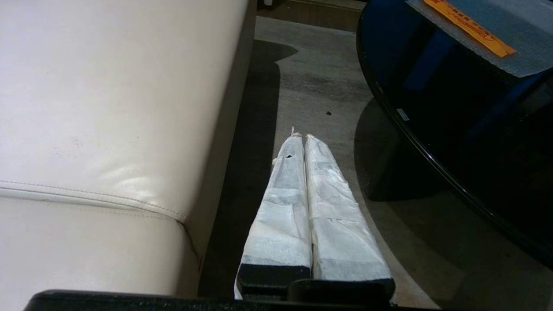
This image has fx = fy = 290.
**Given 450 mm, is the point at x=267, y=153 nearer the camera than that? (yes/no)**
no

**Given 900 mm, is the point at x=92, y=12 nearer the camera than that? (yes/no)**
yes

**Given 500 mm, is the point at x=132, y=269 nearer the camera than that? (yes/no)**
yes

